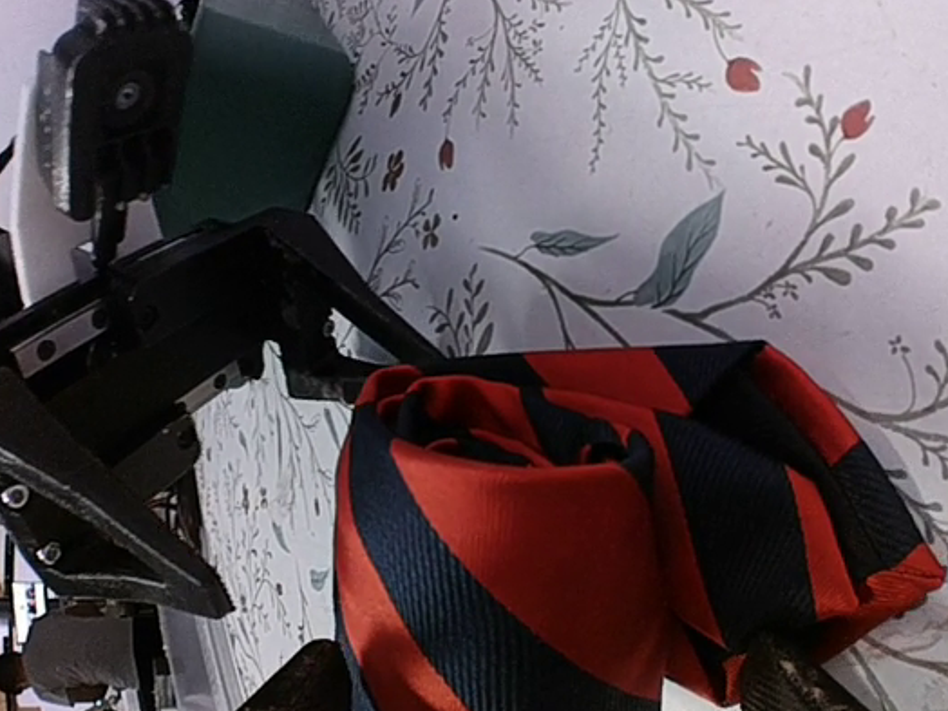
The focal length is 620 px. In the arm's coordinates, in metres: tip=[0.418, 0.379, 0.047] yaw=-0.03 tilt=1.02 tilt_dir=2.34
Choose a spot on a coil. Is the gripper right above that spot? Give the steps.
Coil: at (588, 554)
Spot straight below the gripper: (544, 665)
Error right in the picture ≈ 0.020 m
Error up in the picture ≈ 0.023 m
Picture right, in the arm's axes = (cos(yaw), sin(yaw)) = (cos(-0.03), sin(-0.03)) = (1.000, -0.030)
Picture up, in the arm's axes = (-sin(yaw), cos(yaw)) = (0.030, 1.000)
Move = error right × picture right + error up × picture up = 0.020 × (1.000, -0.030) + 0.023 × (0.030, 1.000) = (0.021, 0.022) m
Target = tip + move = (0.418, 0.379) + (0.021, 0.022) = (0.439, 0.401) m
Distance to move = √(0.021² + 0.022²) = 0.030 m
Lined up (within 0.02 m)? 0.030 ≥ 0.02, so no
